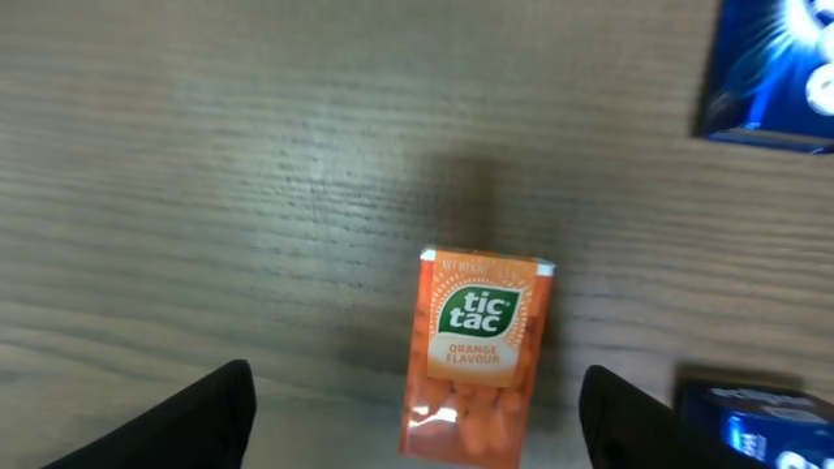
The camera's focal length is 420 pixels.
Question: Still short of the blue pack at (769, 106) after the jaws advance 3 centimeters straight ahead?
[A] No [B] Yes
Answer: [B] Yes

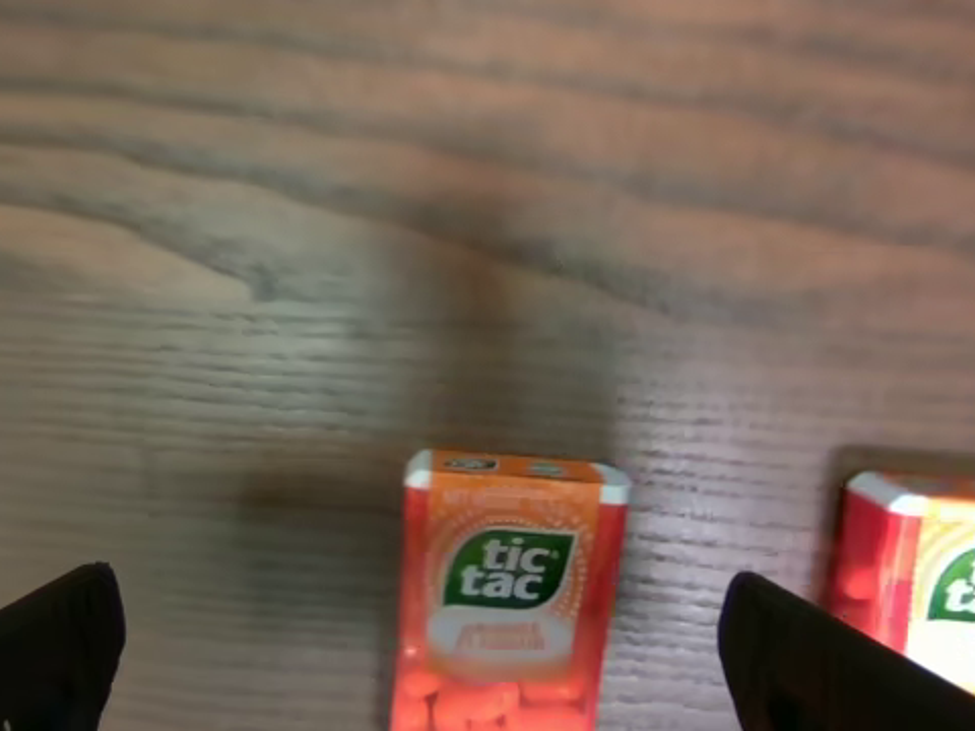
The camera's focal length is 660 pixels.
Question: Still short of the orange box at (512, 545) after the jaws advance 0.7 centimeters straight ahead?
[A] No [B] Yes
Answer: [B] Yes

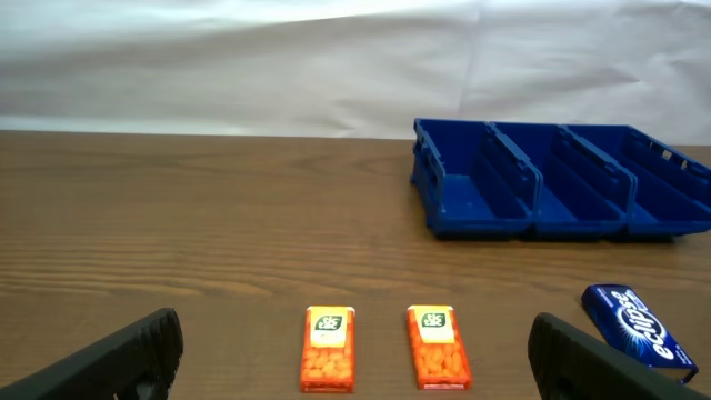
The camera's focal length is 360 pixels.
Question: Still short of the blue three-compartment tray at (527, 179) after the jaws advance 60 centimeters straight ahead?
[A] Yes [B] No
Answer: [B] No

